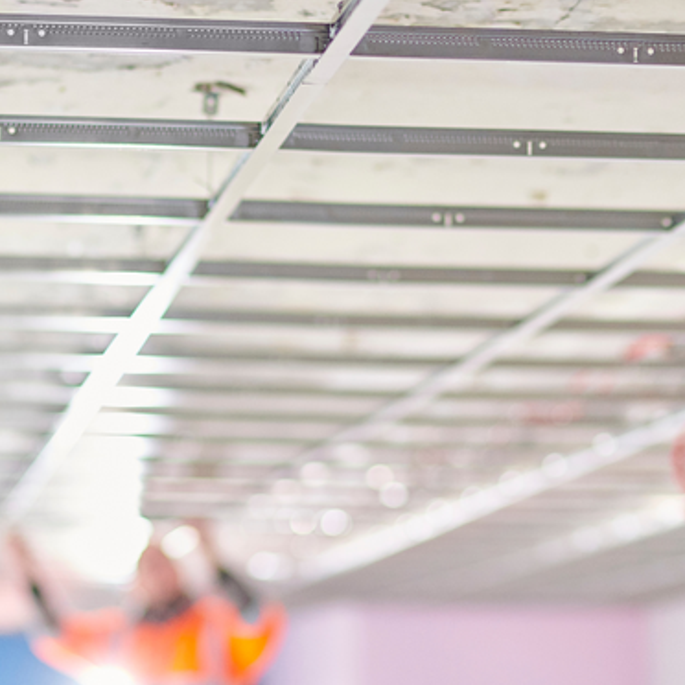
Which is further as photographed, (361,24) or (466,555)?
(466,555)

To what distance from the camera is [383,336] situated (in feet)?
19.2

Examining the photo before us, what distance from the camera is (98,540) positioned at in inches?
406

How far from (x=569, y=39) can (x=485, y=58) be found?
8.0 inches

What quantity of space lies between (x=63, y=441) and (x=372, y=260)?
8.19 feet

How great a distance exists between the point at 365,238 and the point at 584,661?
9.76m

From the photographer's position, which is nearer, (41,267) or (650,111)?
(650,111)

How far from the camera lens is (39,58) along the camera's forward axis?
372 centimetres

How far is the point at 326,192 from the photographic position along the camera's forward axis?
15.0ft

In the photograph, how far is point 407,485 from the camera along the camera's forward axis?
28.8 ft

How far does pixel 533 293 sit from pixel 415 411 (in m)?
1.84

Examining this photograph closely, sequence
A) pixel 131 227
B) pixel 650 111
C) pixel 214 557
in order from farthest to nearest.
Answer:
pixel 214 557 → pixel 131 227 → pixel 650 111

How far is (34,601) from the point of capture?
740 centimetres

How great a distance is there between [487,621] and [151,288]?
360 inches

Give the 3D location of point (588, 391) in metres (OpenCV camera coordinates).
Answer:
(1.09, 0.22, 6.76)

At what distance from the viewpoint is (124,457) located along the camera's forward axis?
25.3ft

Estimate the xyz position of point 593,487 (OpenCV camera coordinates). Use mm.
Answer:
(1425, 820, 8637)

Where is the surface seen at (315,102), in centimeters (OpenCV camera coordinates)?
(-7, -60, 387)

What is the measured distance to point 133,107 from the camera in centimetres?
399

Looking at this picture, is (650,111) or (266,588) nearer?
(650,111)

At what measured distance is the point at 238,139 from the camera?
3.90 metres

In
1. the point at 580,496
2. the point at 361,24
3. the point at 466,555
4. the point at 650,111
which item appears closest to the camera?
the point at 361,24

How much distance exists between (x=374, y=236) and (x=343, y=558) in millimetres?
7116
